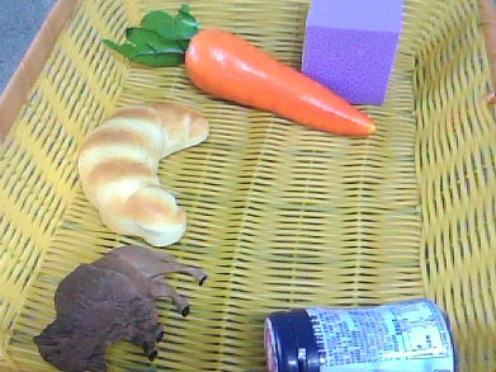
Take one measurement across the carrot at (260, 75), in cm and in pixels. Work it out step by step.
Real span ≈ 17.7 cm
Endpoints: (141, 25), (374, 124)
Span in pixels = sqrt((374 - 141)^2 + (124 - 25)^2) = 253 px
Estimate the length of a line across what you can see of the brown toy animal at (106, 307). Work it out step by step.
Real span ≈ 6.1 cm
Endpoints: (58, 284), (162, 335)
Span in pixels = sqrt((162 - 58)^2 + (335 - 284)^2) = 116 px
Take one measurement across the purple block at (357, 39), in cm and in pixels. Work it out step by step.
Real span ≈ 5.8 cm
Endpoints: (306, 33), (397, 44)
Span in pixels = sqrt((397 - 306)^2 + (44 - 33)^2) = 92 px
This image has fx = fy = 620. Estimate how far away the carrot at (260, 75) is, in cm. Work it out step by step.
Distance from the camera = focal length * real span / span in pixels = 620 * 17.7 / 253 = 43.4 cm
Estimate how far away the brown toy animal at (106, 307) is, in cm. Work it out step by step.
Distance from the camera = focal length * real span / span in pixels = 620 * 6.1 / 116 = 32.6 cm
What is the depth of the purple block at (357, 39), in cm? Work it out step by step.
Distance from the camera = focal length * real span / span in pixels = 620 * 5.8 / 92 = 39.1 cm
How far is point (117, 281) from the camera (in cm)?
32.0
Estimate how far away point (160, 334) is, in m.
0.308
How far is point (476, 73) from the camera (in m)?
0.396
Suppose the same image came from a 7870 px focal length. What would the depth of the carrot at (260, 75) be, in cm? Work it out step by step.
Distance from the camera = focal length * real span / span in pixels = 7870 * 17.7 / 253 = 550.6 cm
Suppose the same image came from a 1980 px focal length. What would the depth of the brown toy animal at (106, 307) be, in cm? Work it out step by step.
Distance from the camera = focal length * real span / span in pixels = 1980 * 6.1 / 116 = 104.1 cm
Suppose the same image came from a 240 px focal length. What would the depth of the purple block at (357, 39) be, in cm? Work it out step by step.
Distance from the camera = focal length * real span / span in pixels = 240 * 5.8 / 92 = 15.1 cm
